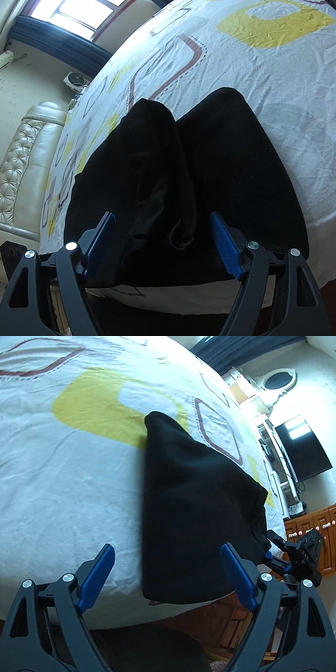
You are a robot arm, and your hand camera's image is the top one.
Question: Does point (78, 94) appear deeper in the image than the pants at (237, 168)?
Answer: Yes.

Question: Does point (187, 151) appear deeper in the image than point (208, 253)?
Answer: Yes.

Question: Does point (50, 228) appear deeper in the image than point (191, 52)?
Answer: Yes.

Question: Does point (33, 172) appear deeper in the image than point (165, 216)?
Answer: Yes.

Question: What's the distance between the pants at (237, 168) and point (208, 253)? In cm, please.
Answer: 7.3 cm.

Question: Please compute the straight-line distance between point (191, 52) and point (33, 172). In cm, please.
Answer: 142.1 cm.

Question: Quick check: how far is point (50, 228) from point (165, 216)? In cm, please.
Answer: 82.0 cm.

